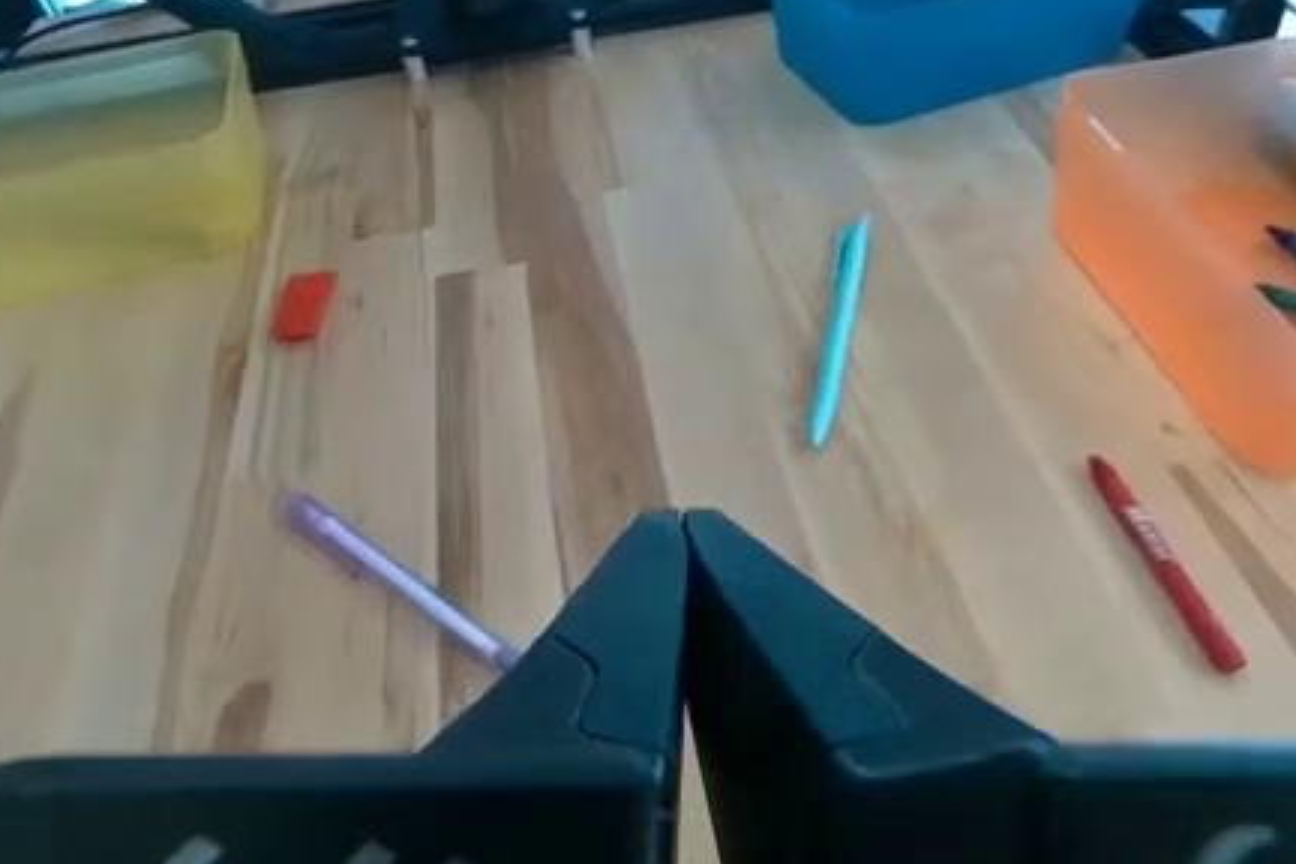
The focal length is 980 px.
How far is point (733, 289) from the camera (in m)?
0.45
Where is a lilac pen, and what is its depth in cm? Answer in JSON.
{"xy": [316, 520], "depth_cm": 37.1}
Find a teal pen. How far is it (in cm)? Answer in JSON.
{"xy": [850, 265], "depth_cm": 43.8}
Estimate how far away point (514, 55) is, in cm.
63.3
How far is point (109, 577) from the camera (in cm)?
36.5
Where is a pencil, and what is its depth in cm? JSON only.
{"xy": [1141, 532], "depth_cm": 32.9}
